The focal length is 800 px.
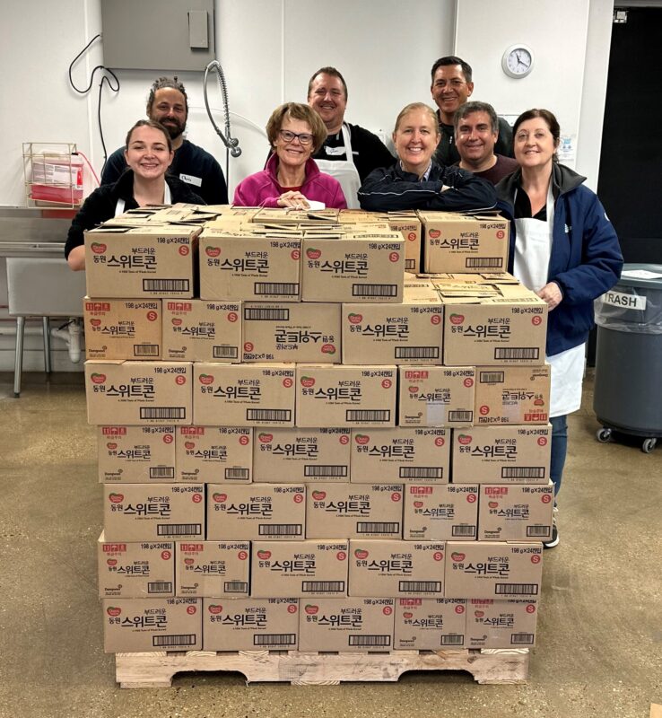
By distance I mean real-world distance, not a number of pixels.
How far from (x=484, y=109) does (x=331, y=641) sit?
6.33ft

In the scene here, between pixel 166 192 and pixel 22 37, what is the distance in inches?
97.9

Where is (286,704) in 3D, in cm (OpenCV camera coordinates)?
(-11, 88, 204)

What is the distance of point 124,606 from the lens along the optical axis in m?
2.07

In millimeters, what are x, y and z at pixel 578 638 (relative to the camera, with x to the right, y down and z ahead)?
(724, 818, 2354)

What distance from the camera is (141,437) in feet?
6.52

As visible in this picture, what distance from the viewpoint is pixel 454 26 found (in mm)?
4523

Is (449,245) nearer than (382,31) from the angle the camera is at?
Yes

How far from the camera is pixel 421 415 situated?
1977mm

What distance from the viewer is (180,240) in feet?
6.31

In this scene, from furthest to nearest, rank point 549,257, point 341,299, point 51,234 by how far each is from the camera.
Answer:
point 51,234 → point 549,257 → point 341,299

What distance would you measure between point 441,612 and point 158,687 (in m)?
0.77

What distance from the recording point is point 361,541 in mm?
2047

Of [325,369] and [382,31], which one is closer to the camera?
[325,369]

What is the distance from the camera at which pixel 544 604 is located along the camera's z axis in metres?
2.54

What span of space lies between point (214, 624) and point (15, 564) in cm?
100

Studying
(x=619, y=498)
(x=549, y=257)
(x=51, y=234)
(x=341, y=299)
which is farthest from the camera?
(x=51, y=234)

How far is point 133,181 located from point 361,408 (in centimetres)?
134

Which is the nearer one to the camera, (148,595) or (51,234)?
(148,595)

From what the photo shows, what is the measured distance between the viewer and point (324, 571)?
2059mm

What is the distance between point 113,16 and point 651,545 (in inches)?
153

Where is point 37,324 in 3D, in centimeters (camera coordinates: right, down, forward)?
(-185, -22, 506)

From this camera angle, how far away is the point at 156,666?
2.10 meters
